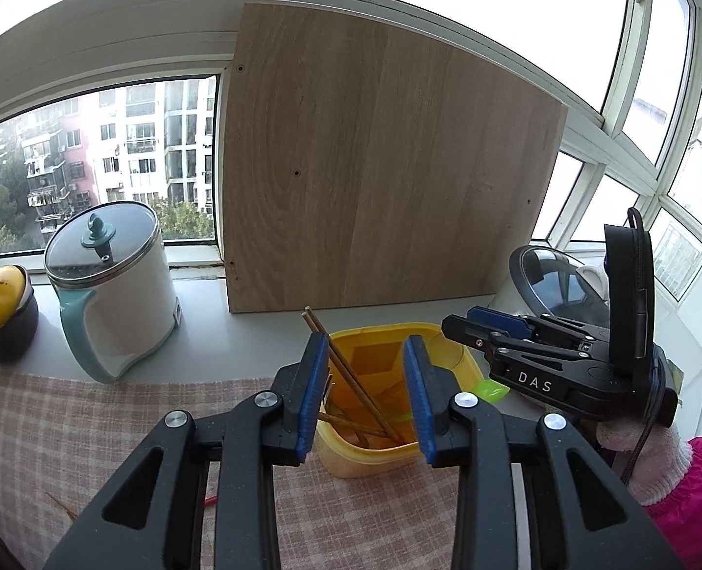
[request] Quick one: depth of the white electric pot at 113,290?
[1] 9.5 inches
[2] 16.9 inches
[3] 53.1 inches
[4] 30.0 inches
[reply] 1
[request] Please tell me the depth of the rice cooker at 553,275 as seen from the camera.
[1] 3.8 inches
[2] 16.9 inches
[3] 35.4 inches
[4] 8.0 inches
[reply] 2
[request] The green spoon at 490,390 to the rice cooker at 553,275, how far?
[1] 12.6 inches
[2] 8.0 inches
[3] 3.3 inches
[4] 5.1 inches
[reply] 1
[request] Of the surface at 583,232 and the surface at 323,247, which lies nearer to the camera?
[1] the surface at 323,247
[2] the surface at 583,232
[reply] 1
[request] How far away does the wooden board at 388,163 sit from the point where this was shot?
[1] 6.5 inches
[2] 3.0 inches
[3] 14.2 inches
[4] 1.4 inches
[reply] 3
[request] Which of these two is further from the camera: the surface at 124,401, the green spoon at 490,390?
[1] the surface at 124,401
[2] the green spoon at 490,390
[reply] 1
